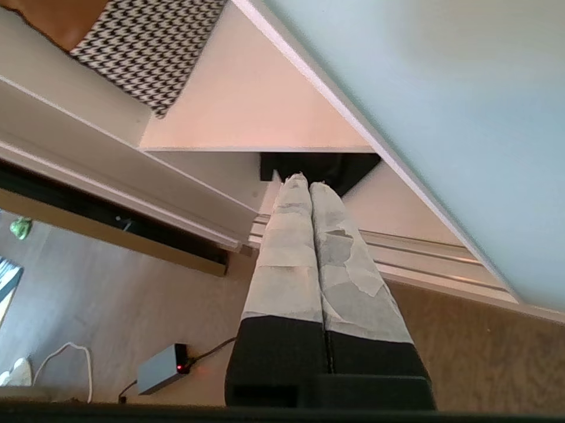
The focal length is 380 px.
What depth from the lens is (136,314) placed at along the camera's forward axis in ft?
5.27

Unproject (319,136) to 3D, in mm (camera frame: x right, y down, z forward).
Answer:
(56, -114, 575)

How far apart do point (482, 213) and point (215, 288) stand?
3.668ft

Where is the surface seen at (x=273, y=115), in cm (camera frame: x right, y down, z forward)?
(-1.4, -16.5, 65.2)

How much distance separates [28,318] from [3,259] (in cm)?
93.4

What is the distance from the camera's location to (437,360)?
87.0 centimetres

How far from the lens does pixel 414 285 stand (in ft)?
2.97

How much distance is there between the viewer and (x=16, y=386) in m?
1.83

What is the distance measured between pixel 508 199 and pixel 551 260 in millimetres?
183

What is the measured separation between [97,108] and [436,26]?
83.5 cm

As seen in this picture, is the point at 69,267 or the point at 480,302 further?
the point at 69,267

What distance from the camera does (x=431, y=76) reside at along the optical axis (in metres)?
0.22

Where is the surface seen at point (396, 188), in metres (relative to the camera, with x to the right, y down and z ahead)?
(0.300, -0.059, 0.998)

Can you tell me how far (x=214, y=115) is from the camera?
2.505 feet

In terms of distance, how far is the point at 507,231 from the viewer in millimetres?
411

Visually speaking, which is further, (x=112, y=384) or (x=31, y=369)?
(x=31, y=369)

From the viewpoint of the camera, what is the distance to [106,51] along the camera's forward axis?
754 mm

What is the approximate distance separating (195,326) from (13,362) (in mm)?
1555

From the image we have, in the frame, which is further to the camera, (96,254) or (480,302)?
(96,254)

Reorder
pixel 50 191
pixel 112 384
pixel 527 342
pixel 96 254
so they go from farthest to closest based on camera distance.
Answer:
pixel 96 254 → pixel 112 384 → pixel 50 191 → pixel 527 342

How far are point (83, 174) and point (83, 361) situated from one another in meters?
1.27

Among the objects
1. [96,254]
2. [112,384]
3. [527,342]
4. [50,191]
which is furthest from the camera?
[96,254]

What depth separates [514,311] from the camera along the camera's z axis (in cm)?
80.1
